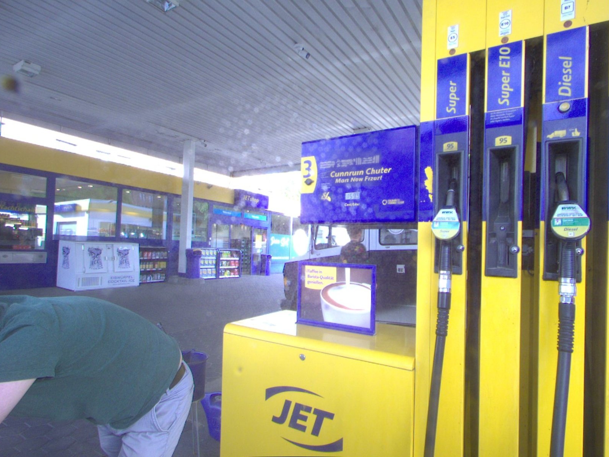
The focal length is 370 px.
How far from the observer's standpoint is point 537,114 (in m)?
1.05

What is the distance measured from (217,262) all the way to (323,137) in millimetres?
13132

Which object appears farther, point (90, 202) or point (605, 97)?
point (90, 202)

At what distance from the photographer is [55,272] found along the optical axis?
379 inches

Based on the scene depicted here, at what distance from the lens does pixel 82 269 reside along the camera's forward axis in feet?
30.4

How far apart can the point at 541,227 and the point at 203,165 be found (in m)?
16.0

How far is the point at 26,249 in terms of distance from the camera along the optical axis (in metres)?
9.07

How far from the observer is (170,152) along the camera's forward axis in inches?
557

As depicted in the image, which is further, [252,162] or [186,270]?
[252,162]

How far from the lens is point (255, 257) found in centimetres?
1754

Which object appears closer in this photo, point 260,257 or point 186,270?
point 186,270

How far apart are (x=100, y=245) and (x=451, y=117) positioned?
10.3 meters

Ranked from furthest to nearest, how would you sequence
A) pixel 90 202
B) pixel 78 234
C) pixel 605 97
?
pixel 90 202
pixel 78 234
pixel 605 97

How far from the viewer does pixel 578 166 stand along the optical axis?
3.68 ft

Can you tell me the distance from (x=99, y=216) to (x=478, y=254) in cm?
1682

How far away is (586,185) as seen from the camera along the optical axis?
3.97ft

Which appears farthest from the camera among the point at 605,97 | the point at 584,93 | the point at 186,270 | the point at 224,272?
the point at 224,272

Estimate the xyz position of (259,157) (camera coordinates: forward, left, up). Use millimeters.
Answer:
(14631, 1789, 2655)

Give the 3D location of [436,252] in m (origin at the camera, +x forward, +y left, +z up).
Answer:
(1.40, -0.49, -0.08)

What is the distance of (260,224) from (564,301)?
44.7ft

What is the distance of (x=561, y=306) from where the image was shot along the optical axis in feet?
14.4

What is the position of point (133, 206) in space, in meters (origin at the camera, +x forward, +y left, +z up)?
(17.05, 7.91, 0.95)

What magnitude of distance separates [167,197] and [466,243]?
12724 mm
